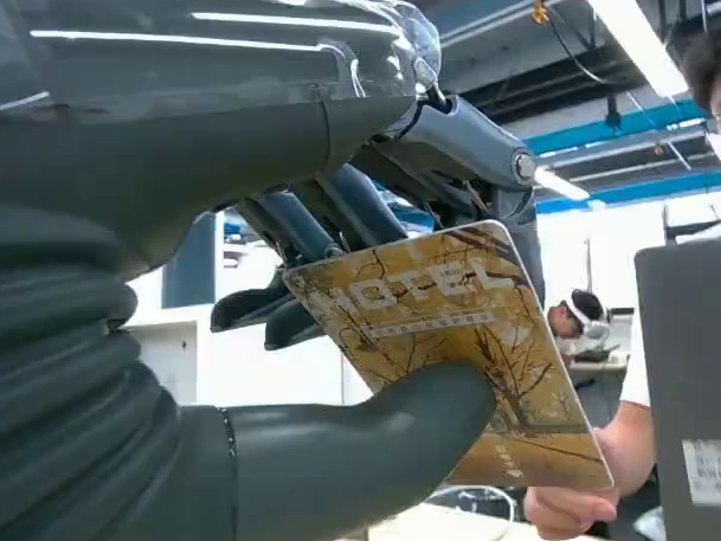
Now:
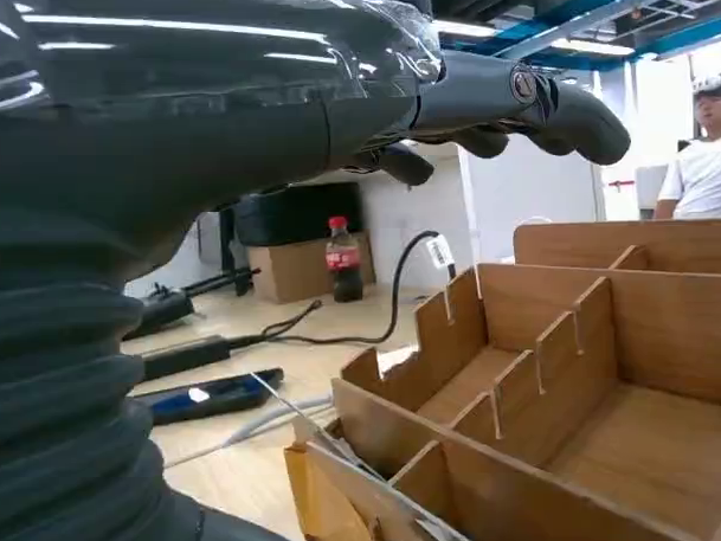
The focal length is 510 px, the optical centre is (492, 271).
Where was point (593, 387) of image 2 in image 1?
out of view
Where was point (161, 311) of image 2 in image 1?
out of view
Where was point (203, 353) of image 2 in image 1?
out of view
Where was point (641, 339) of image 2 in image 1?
out of view
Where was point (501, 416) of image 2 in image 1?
out of view
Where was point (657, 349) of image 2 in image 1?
out of view
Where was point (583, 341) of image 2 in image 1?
out of view
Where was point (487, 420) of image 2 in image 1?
out of view
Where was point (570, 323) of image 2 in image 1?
out of view
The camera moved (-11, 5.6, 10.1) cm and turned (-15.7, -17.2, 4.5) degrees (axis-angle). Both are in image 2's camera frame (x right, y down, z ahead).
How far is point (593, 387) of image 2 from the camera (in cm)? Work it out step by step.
In image 1: out of view, so can't triangulate
Depth by eye: about 22.3 cm
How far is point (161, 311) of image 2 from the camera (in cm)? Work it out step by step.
In image 1: out of view, so can't triangulate
Depth by eye: about 90.7 cm
